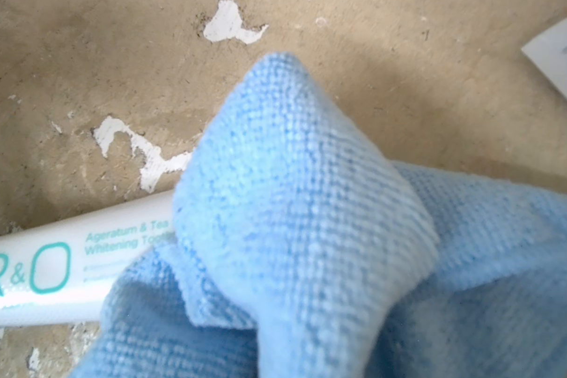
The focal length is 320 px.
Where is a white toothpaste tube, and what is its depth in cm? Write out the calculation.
Position in the image: (37, 276)
Edges: (31, 228), (56, 323)
Size in pixels = √((56 - 31)² + (323 - 228)²) = 98 px
True size ≈ 3.3 cm
Distance = focal length × true size / size in pixels = 320 × 3.3 / 98 = 10.8 cm
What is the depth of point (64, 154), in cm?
15.2
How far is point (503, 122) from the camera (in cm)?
10.6
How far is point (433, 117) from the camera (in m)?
0.112
